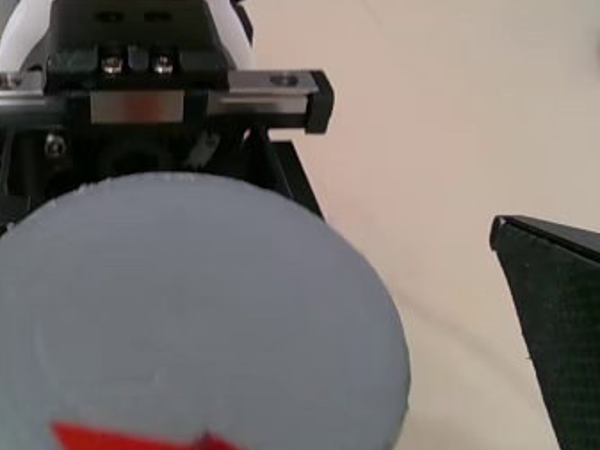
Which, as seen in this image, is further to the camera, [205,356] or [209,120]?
[209,120]

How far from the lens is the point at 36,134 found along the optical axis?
139 millimetres

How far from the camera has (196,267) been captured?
8.1 centimetres

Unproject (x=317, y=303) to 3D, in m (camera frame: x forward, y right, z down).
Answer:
(0.081, 0.002, 0.009)

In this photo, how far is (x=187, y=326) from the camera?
75mm

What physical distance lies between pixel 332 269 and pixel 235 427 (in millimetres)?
24

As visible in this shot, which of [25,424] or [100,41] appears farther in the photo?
[100,41]

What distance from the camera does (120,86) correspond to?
0.14m

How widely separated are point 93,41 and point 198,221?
72 millimetres

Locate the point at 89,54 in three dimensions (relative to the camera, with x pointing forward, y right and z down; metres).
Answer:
(0.137, -0.042, -0.034)

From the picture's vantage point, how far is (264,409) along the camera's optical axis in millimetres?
71

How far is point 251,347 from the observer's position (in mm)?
75

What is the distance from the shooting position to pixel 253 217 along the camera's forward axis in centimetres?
8.9

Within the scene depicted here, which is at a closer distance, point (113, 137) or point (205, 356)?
point (205, 356)

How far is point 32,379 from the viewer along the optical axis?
0.209 feet

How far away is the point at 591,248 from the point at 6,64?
0.14 metres

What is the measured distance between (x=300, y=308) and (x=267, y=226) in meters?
0.01

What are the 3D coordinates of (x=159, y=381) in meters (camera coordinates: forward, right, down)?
(0.068, -0.013, 0.015)

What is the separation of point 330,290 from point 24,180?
0.08m

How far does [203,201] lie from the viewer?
89 mm

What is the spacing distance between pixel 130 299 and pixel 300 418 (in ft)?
0.07
